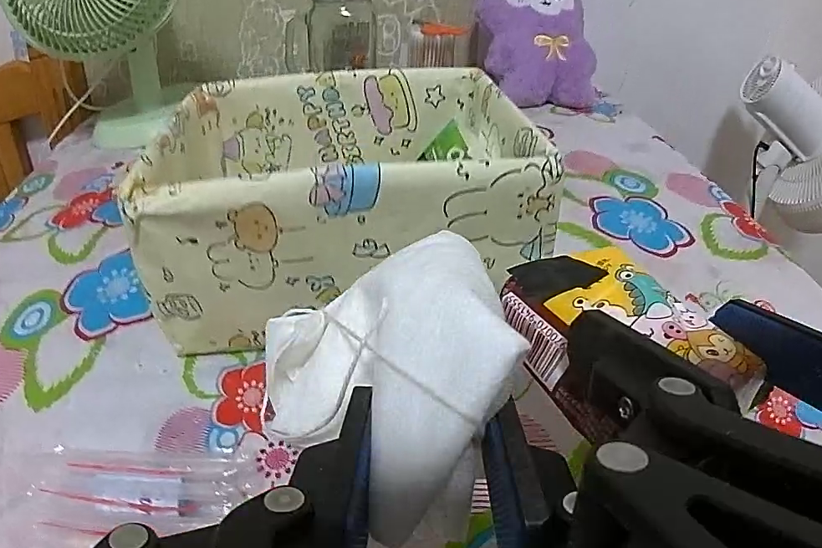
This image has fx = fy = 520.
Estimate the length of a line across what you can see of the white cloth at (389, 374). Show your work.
Actual size ~ 6.2 cm
Endpoints: (345, 291), (466, 517)
Apparent size = sqrt((466 - 345)**2 + (517 - 291)**2) = 256 px
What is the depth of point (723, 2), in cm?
64.6
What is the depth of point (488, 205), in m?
0.218
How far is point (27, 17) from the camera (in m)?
0.341
